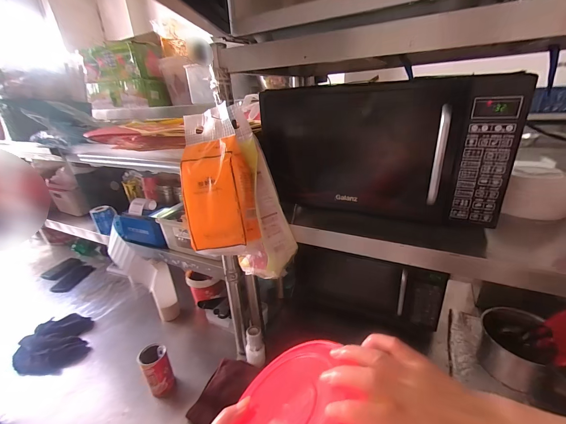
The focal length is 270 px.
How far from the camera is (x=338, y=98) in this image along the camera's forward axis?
0.607m

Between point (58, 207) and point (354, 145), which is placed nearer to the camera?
point (354, 145)

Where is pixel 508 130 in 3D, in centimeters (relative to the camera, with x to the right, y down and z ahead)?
(33.6, -12.1, 40.8)

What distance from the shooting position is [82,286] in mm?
1072

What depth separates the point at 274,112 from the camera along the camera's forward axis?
1.916 ft

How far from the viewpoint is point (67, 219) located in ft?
3.555

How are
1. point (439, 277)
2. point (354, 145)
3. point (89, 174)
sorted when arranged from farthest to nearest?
1. point (89, 174)
2. point (439, 277)
3. point (354, 145)

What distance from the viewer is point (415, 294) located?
78.3cm

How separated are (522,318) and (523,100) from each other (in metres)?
0.585

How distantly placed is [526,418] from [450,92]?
57.9 cm

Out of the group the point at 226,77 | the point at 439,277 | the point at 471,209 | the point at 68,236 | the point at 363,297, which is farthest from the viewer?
the point at 68,236

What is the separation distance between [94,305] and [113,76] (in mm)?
907

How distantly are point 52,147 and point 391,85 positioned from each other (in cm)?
94.4

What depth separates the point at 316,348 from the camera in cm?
31.1

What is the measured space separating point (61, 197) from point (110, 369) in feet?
2.283

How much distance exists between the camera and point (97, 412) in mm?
661

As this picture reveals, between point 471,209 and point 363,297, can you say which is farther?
point 363,297

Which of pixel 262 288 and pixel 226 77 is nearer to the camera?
pixel 226 77

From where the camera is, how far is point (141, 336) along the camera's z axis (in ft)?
2.887

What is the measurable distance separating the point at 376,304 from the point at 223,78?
30.68 inches

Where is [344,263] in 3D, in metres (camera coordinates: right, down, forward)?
(0.212, 0.178, 0.950)

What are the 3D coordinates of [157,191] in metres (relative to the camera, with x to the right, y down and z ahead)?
(-0.412, -0.066, 0.903)

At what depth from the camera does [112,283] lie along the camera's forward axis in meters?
1.091
